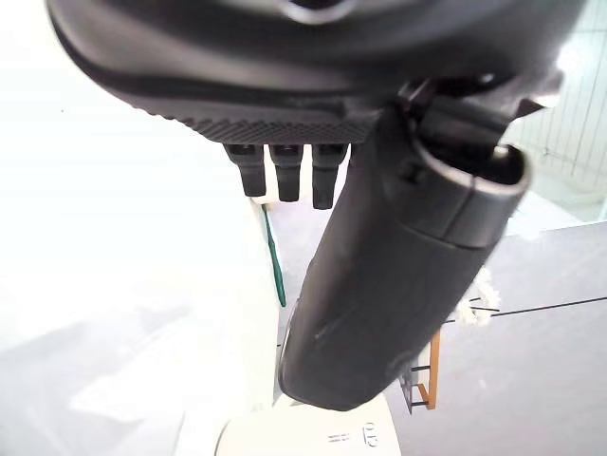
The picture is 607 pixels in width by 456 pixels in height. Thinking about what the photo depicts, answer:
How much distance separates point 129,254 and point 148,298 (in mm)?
44

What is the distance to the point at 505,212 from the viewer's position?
0.046 meters

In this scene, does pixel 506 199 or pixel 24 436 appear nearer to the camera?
pixel 506 199

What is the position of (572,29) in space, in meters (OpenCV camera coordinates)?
(0.040, -0.031, 0.042)

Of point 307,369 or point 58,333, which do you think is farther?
point 58,333

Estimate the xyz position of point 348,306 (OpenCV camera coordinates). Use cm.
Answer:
(1.0, 1.6, 6.6)

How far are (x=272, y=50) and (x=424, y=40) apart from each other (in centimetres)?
2.1

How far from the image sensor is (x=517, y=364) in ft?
2.760

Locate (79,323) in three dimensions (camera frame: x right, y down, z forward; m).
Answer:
(-0.131, 0.049, 0.165)

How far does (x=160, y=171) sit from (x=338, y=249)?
0.281m

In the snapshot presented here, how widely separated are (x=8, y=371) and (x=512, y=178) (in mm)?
191

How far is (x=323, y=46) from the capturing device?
41 mm

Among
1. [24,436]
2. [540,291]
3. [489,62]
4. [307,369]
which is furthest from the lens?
[540,291]

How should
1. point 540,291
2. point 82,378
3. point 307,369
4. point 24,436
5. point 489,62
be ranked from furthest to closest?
point 540,291 → point 82,378 → point 24,436 → point 307,369 → point 489,62

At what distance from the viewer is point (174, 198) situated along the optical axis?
0.967ft

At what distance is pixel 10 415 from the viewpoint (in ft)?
0.359

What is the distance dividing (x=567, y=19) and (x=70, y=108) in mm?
320

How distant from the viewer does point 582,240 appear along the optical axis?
0.836 m

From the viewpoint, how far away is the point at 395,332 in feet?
0.217

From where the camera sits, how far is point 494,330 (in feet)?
2.737

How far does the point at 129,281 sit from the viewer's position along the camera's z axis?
21.1 cm

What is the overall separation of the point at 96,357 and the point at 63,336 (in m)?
0.020
